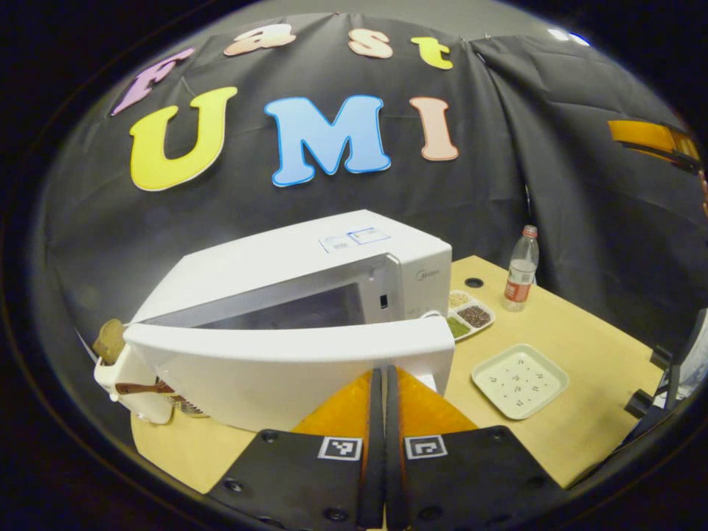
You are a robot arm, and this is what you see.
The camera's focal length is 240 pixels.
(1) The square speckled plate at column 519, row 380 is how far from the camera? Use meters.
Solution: 0.30 m
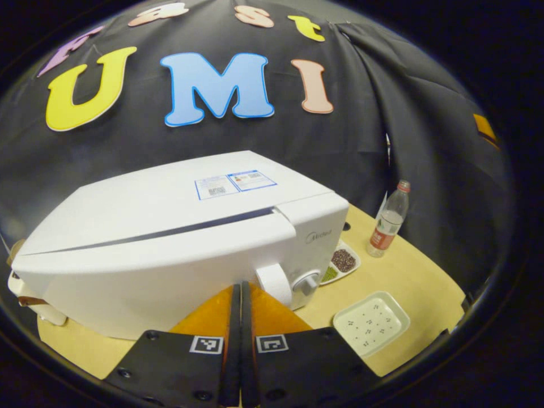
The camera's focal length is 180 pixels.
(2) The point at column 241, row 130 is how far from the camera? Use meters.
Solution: 0.51 m
